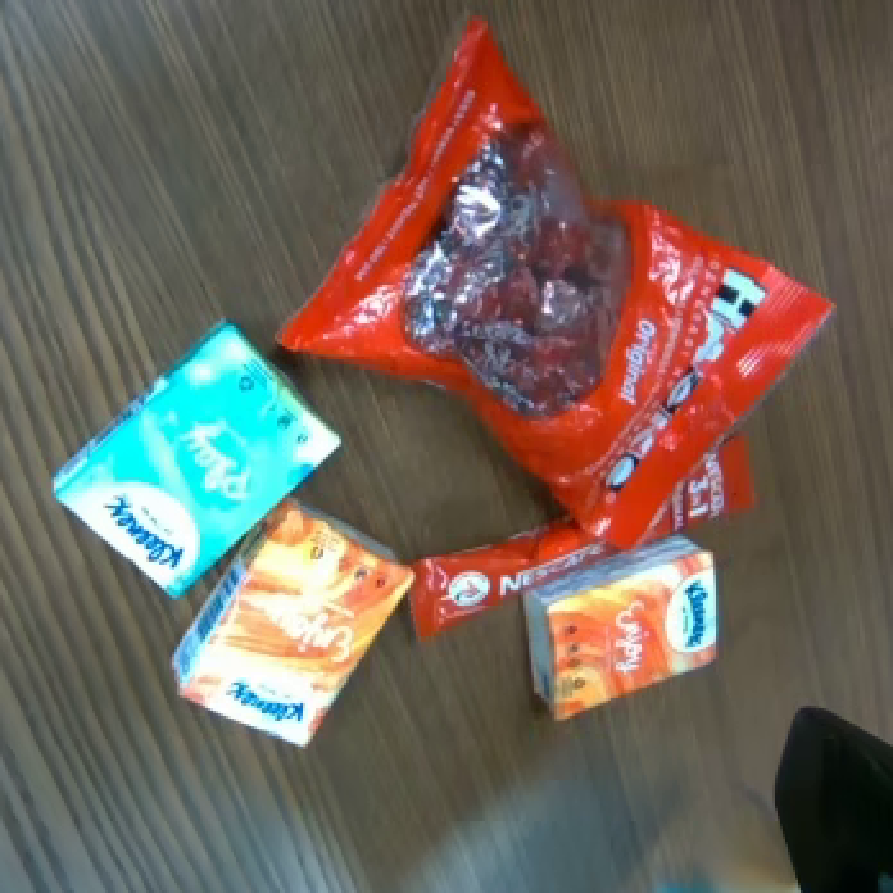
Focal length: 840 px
For the packet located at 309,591 to end up at the red candy bag located at 545,298, does it shift right or left?
right
Will the fingertips stop short of the packet if the gripper is pushed forward 40cm?
no
To reach the red candy bag located at 545,298, which vertical direction in the picture must the packet travel?
up
